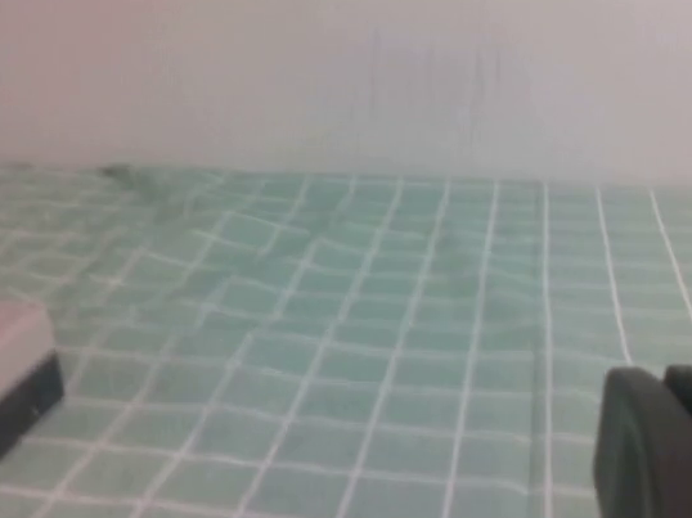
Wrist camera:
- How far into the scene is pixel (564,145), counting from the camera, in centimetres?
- 72.6 cm
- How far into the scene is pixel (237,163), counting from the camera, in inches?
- 31.8 in
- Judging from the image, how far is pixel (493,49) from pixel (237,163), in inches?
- 11.0 in
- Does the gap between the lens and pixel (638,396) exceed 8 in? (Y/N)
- N
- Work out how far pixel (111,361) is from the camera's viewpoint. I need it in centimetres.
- 47.7 cm
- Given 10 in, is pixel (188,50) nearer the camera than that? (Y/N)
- N
